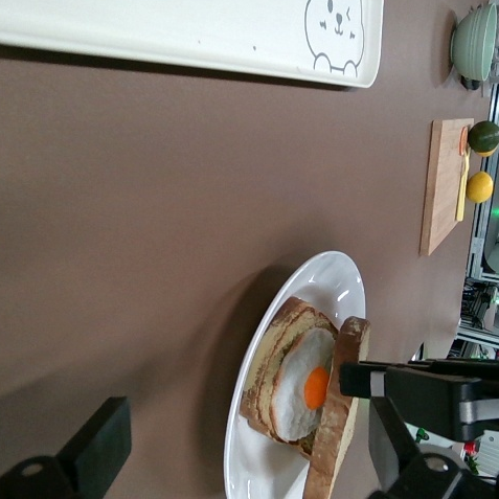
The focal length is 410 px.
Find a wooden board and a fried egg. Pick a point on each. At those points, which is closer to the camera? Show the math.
Wooden board: pixel (446, 163), depth ≈ 73.9 cm
Fried egg: pixel (301, 379), depth ≈ 31.2 cm
Depths: 31.2 < 73.9
Answer: fried egg
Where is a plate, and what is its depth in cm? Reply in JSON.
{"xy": [265, 468], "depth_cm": 32.8}
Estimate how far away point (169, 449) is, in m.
0.24
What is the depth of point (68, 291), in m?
0.17
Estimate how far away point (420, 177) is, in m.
0.66
